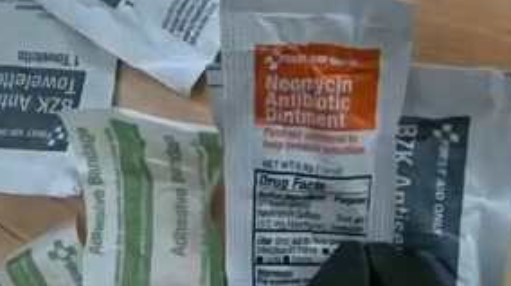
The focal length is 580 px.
how wide the orange label at column 317, row 87 is? Answer in inches.
Side to side, the width of the orange label at column 317, row 87 is about 0.6 in.
Estimate depth: the orange label at column 317, row 87. Answer in inches.
The camera depth at the orange label at column 317, row 87 is 4.0 in.
Tell me the actual length of the orange label at column 317, row 87. Answer in inches.
The maximum extent of the orange label at column 317, row 87 is roughly 0.8 in.
